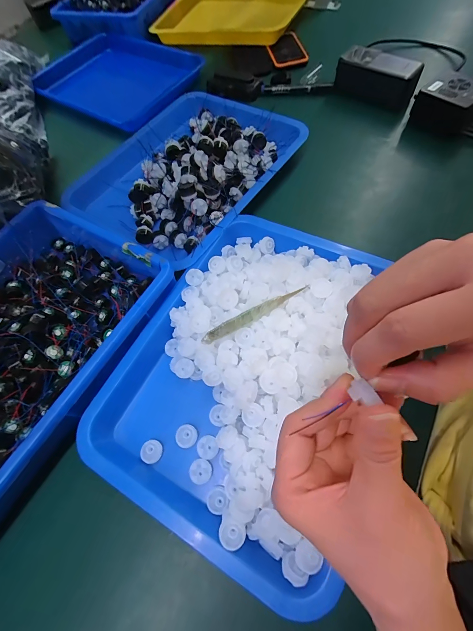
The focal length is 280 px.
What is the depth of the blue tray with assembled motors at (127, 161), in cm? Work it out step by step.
Edges: (62, 206), (307, 129)
Actual size parallel to the image plane ≈ 37.2 cm
Size in the image = √((307 − 62)² + (206 − 129)²) = 257 px
Distance = focal length × actual size / size in the image = 280 × 37.2 / 257 = 40.5 cm
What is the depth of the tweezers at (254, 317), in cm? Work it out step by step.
Edges: (202, 341), (307, 286)
Actual size parallel to the image plane ≈ 11.8 cm
Size in the image = √((307 − 202)² + (341 − 286)²) = 119 px
Distance = focal length × actual size / size in the image = 280 × 11.8 / 119 = 27.8 cm
